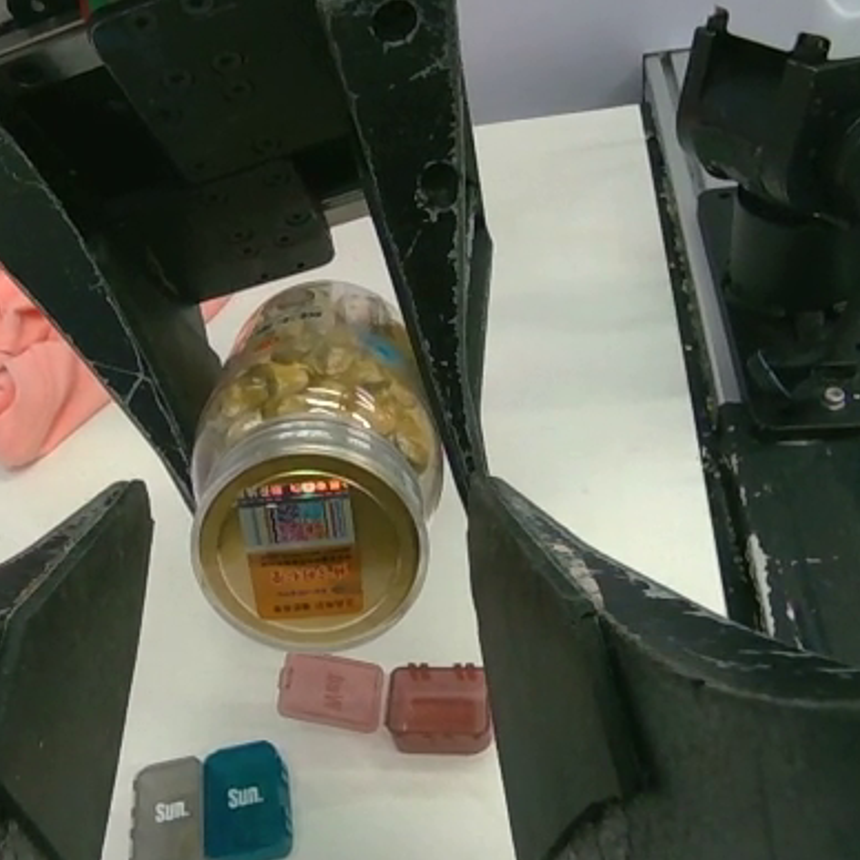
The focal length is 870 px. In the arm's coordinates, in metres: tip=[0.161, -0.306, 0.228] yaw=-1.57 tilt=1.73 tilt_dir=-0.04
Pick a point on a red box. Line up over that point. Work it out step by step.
Red box: pixel (435, 717)
Spot straight below the gripper: (305, 495)
Gap right in the image ≈ -0.008 m, ignoring height (the point only appears right of the landing spot because of the viewpoint)
Gap up in the image ≈ 0.058 m, ignoring height (the point only appears below the landing spot because of the viewpoint)
Image right, in the arm's axes = (cos(yaw), sin(yaw)) = (cos(-1.57), sin(-1.57)) = (0.001, -1.000)
Image up, in the arm's axes = (-sin(yaw), cos(yaw)) = (1.000, 0.001)
Move = gap right · image right + gap up · image up = -0.008 · (0.001, -1.000) + 0.058 · (1.000, 0.001) = (0.058, 0.008) m
Target = tip + move = (0.161, -0.306) + (0.058, 0.008) = (0.219, -0.298) m
Length of the move = √(0.058² + 0.008²) = 0.059 m
Lined up already (within 0.02 m)? 0.059 ≥ 0.02, so no
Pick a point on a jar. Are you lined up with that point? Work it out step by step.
Jar: pixel (318, 462)
Spot straight below the gripper: (305, 495)
Gap right in the image ≈ 0.006 m
Gap up in the image ≈ -0.003 m
Image right, in the arm's axes = (cos(yaw), sin(yaw)) = (cos(-1.57), sin(-1.57)) = (0.001, -1.000)
Image up, in the arm's axes = (-sin(yaw), cos(yaw)) = (1.000, 0.001)
Move = gap right · image right + gap up · image up = 0.006 · (0.001, -1.000) + (-0.003) · (1.000, 0.001) = (-0.003, -0.006) m
Target = tip + move = (0.161, -0.306) + (-0.003, -0.006) = (0.158, -0.312) m
Length of the move = √((-0.003)² + (-0.006)²) = 0.007 m
Lined up (within 0.02 m)? 0.007 < 0.02, so yes
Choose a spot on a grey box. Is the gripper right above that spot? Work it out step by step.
Grey box: pixel (165, 845)
Spot straight below the gripper: (305, 495)
Gap right in the image ≈ -0.109 m
Gap up in the image ≈ 0.023 m, ignoring height (the point only appears below the landing spot because of the viewpoint)
Image right, in the arm's axes = (cos(yaw), sin(yaw)) = (cos(-1.57), sin(-1.57)) = (0.001, -1.000)
Image up, in the arm's axes = (-sin(yaw), cos(yaw)) = (1.000, 0.001)
Move = gap right · image right + gap up · image up = -0.109 · (0.001, -1.000) + 0.023 · (1.000, 0.001) = (0.023, 0.109) m
Target = tip + move = (0.161, -0.306) + (0.023, 0.109) = (0.184, -0.197) m
Length of the move = √(0.023² + 0.109²) = 0.111 m
Lined up (within 0.02 m)? 0.111 ≥ 0.02, so no
